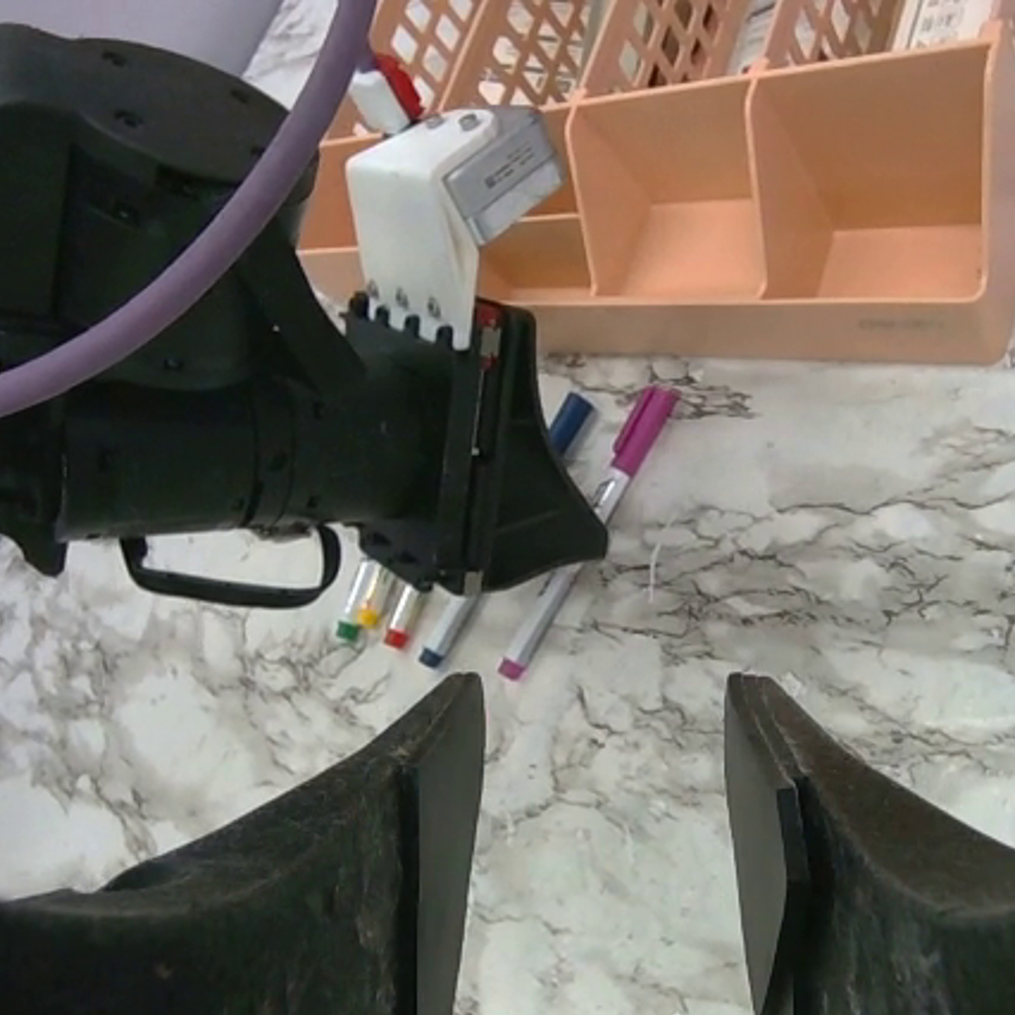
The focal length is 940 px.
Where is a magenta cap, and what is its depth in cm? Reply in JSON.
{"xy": [646, 422], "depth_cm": 40.2}
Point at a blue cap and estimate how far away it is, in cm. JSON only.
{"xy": [577, 411], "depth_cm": 42.3}
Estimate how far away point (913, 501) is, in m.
0.341
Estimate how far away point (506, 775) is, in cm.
38.8
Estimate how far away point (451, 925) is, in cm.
11.6
